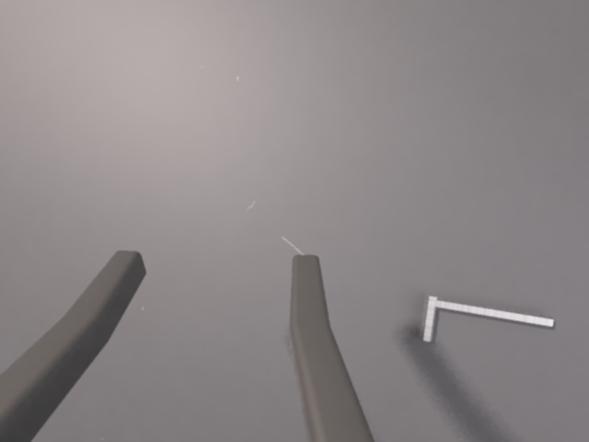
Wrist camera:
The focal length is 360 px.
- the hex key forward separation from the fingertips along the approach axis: 2.2cm
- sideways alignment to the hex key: right 10.0cm
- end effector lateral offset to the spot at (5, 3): left 14.2cm
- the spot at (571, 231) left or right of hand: right
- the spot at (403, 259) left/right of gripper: right
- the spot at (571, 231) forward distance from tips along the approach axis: 4.0cm
